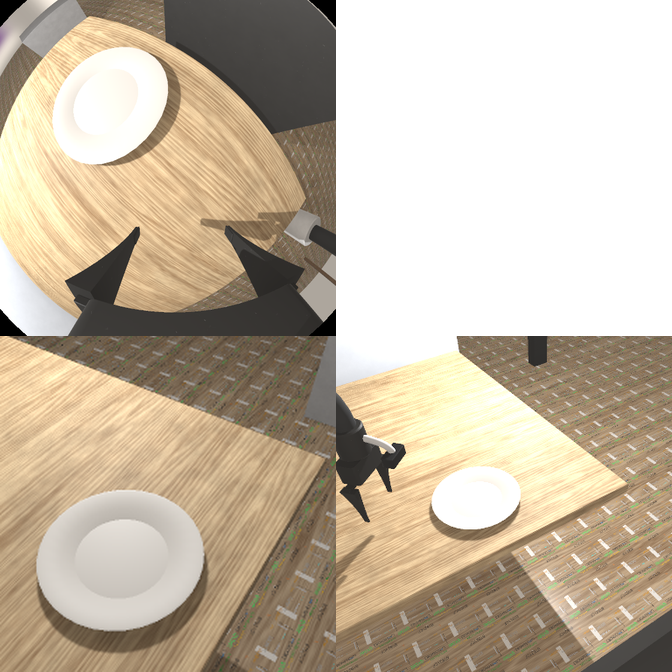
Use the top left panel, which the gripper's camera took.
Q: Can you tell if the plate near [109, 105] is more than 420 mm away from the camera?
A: No.
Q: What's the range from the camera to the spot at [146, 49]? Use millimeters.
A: 190 mm.
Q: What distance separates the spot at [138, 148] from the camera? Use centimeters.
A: 20.1 cm.
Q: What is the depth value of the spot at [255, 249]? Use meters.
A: 0.075 m.
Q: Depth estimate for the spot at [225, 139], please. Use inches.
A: 7.8 in.
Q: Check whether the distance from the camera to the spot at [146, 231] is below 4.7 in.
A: No.
